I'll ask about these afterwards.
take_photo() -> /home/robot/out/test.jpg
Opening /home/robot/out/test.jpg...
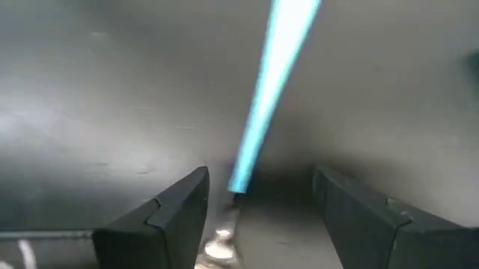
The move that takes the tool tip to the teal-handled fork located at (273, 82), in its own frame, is 0.6 centimeters right, 3.9 centimeters up and 2.9 centimeters forward.
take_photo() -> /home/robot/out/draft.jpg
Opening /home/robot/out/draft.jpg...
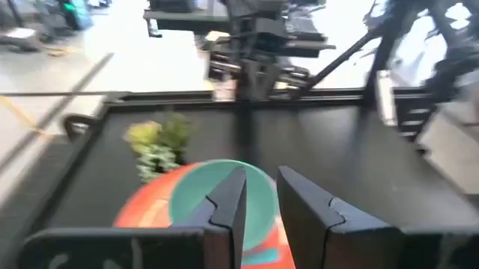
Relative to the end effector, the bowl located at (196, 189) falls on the left.
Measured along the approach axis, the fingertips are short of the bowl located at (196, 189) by 22.2 centimeters.
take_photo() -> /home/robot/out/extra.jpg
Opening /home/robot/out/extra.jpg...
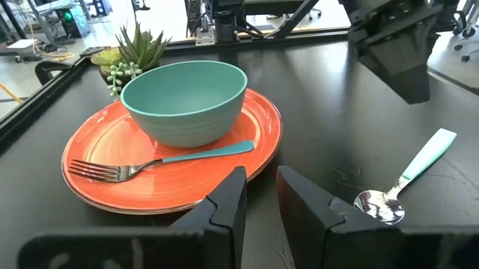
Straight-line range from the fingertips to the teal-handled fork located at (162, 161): 20.1 centimeters.
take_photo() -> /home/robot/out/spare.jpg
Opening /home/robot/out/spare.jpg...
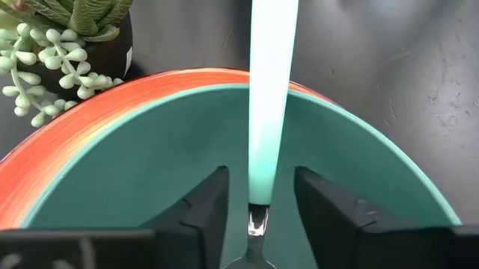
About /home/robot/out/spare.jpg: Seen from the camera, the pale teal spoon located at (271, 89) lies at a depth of 8.6 centimeters.
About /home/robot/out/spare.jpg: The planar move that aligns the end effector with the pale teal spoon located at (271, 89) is 0.1 centimeters right and 4.2 centimeters up.
